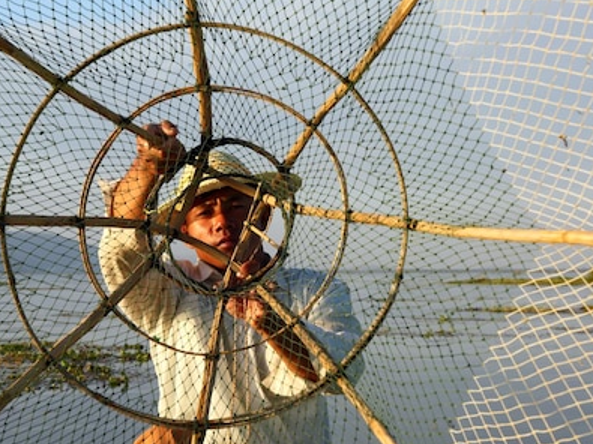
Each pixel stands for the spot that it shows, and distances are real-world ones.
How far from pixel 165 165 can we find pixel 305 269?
760 millimetres

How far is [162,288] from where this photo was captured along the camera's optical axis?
9.51 feet

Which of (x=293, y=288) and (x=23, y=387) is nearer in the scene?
(x=23, y=387)

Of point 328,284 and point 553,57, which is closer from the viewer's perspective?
point 553,57

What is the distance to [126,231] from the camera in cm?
273

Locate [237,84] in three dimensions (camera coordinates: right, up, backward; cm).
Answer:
(-22, 53, -291)

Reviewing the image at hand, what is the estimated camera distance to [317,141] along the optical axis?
3052 millimetres

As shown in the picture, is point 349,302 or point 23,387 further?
point 349,302

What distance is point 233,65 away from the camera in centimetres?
291

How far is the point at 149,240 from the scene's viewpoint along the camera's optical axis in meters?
2.82

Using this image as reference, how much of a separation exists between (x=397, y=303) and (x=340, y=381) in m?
0.42

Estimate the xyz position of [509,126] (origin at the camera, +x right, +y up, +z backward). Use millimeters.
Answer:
(724, 326, -2667)

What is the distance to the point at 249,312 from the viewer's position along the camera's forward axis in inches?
111

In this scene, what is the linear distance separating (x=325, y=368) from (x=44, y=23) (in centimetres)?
157

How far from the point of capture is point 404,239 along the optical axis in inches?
114

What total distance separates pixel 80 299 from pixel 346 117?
1266 millimetres

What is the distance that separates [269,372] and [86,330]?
2.27 feet

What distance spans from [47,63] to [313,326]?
4.47 feet

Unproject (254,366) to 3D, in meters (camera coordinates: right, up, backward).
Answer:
(-0.16, -0.54, -2.88)

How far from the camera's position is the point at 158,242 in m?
3.00

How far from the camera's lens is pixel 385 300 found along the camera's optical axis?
9.39 ft
